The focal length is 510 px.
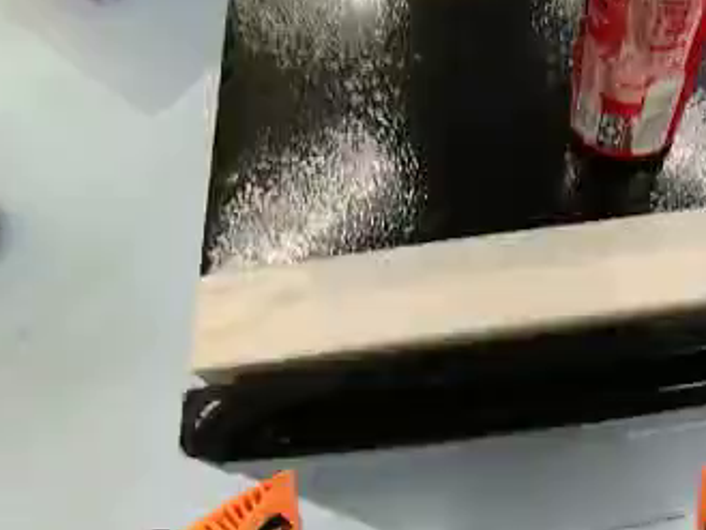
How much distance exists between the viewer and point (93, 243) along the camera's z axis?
1498 mm

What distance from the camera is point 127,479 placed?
111.2 cm

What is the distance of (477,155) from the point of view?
0.278 meters

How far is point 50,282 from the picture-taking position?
4.794 feet

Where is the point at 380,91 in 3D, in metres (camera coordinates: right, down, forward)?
(0.018, -0.095, 0.319)

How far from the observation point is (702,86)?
268mm

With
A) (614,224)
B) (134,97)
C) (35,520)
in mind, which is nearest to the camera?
(614,224)

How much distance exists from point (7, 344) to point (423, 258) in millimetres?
1401

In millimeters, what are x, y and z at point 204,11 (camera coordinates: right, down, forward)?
(-419, -755, 1942)

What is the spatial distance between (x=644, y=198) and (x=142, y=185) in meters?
1.489

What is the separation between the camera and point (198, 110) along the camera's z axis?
168.8cm

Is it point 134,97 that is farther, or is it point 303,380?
point 134,97

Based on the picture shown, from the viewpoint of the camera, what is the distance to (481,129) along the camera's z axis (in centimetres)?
28.7

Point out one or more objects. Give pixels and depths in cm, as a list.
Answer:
- pale wooden strip (651, 275): 21.2 cm

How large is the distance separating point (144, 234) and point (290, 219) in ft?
4.176

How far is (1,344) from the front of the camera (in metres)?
1.392

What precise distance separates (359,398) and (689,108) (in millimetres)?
233
